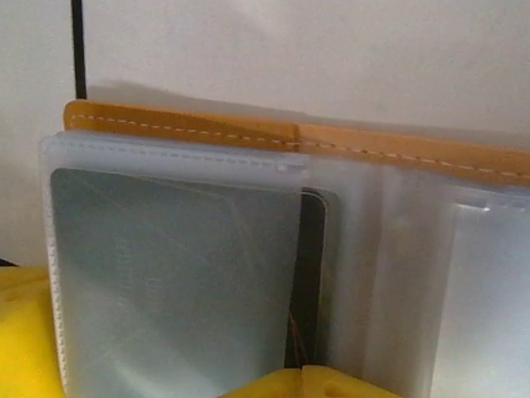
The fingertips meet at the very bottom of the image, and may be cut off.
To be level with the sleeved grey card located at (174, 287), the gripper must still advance 1 cm.
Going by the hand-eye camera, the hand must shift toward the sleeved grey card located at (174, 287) up.
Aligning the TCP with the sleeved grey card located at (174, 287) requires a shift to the left.
